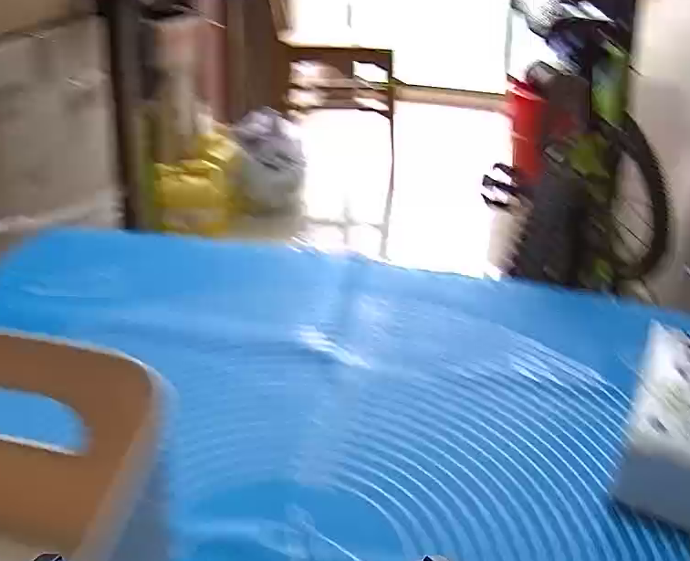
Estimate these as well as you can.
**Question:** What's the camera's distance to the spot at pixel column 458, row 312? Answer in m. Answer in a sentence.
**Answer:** That's 0.527 metres.

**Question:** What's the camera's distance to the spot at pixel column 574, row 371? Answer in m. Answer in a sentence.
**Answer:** That's 0.467 metres.

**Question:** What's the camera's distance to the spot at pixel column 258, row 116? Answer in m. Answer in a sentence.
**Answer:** That's 1.880 metres.

